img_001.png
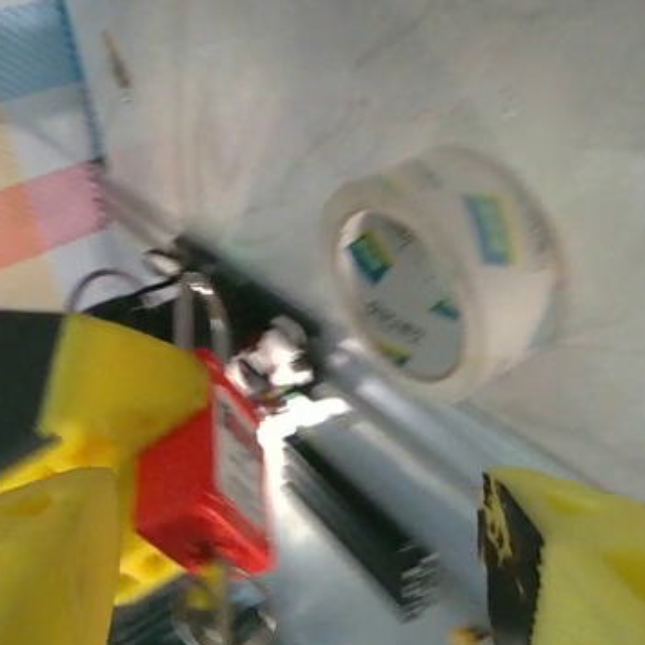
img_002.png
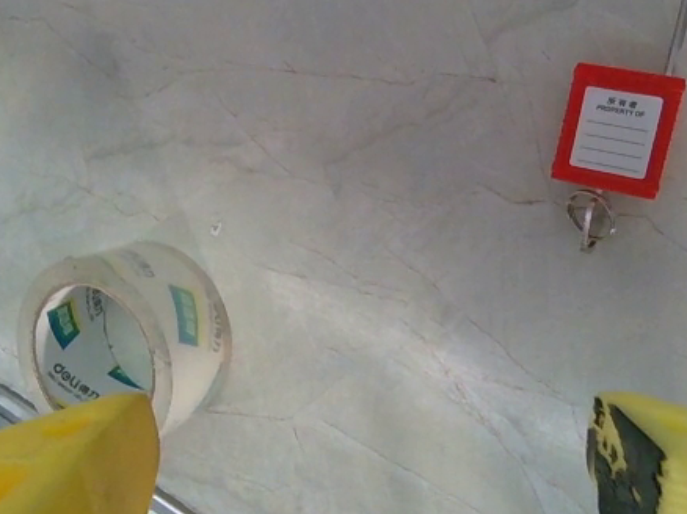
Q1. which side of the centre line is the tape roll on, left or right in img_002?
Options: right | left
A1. left

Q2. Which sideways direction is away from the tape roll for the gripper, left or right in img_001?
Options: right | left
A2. left

